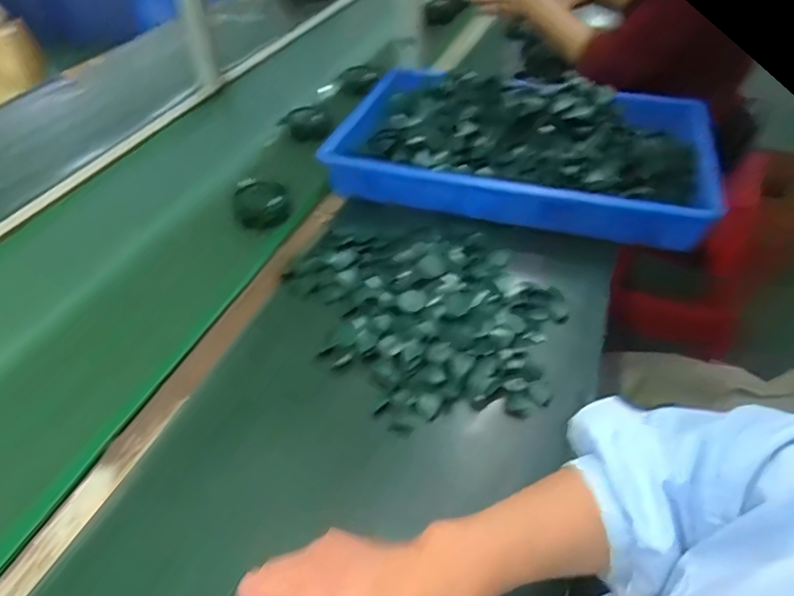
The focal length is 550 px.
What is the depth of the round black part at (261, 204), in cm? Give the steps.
Edge pixels: (231, 203), (291, 203)
Physical span ≈ 9.2 cm
Apparent span = 291 − 231 = 60 px
Distance = focal length × physical span / apparent span = 550 × 9.2 / 60 = 84.3 cm
